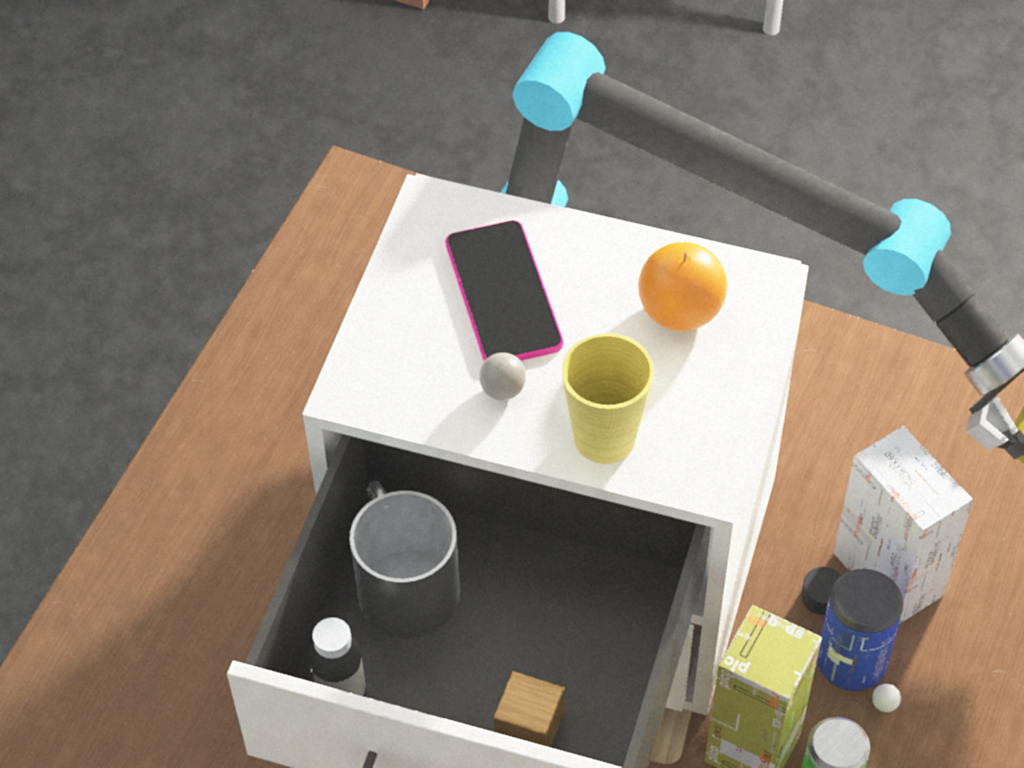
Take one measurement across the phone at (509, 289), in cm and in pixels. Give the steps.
Physical span ~ 7.1 cm
Edge pixels: (465, 305), (542, 279)
Span in pixels = sqrt((542 - 465)**2 + (305 - 279)**2) = 81 px
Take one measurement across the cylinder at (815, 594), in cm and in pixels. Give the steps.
Physical span ~ 4.5 cm
Edge pixels: (809, 610), (826, 567)
Span in pixels = sqrt((826 - 809)**2 + (610 - 567)**2) = 46 px
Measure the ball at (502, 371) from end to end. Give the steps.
Physical span ~ 3.9 cm
Edge pixels: (502, 353), (502, 400)
Span in pixels = 400 - 353 = 47 px
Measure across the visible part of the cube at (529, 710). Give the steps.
Physical span ~ 5.1 cm
Edge pixels: (501, 701), (560, 720)
Span in pixels = sqrt((560 - 501)**2 + (720 - 701)**2) = 62 px
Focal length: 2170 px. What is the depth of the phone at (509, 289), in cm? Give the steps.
Depth = focal length * physical span / span in pixels = 2170 * 7.1 / 81 = 190.2 cm
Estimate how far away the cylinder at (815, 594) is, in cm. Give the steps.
Depth = focal length * physical span / span in pixels = 2170 * 4.5 / 46 = 212.3 cm
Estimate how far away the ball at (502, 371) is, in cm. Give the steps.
Depth = focal length * physical span / span in pixels = 2170 * 3.9 / 47 = 180.1 cm
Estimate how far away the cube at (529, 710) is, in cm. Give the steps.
Depth = focal length * physical span / span in pixels = 2170 * 5.1 / 62 = 178.5 cm
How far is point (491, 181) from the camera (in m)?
3.628
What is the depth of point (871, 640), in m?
1.953
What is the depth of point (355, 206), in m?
2.387
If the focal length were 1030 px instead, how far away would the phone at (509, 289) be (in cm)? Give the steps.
Depth = focal length * physical span / span in pixels = 1030 * 7.1 / 81 = 90.3 cm
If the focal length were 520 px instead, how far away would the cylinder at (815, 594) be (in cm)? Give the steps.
Depth = focal length * physical span / span in pixels = 520 * 4.5 / 46 = 50.9 cm
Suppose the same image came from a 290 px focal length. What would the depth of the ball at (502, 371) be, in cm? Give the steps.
Depth = focal length * physical span / span in pixels = 290 * 3.9 / 47 = 24.1 cm
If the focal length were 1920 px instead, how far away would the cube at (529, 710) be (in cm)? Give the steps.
Depth = focal length * physical span / span in pixels = 1920 * 5.1 / 62 = 157.9 cm
